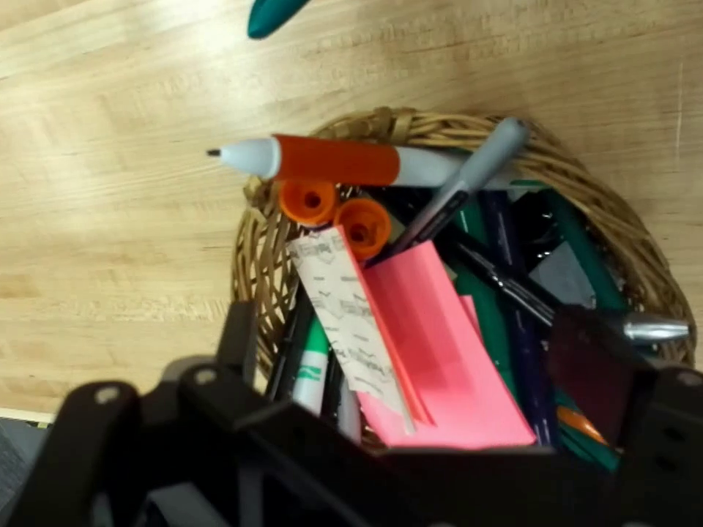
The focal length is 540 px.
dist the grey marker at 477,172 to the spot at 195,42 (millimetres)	212
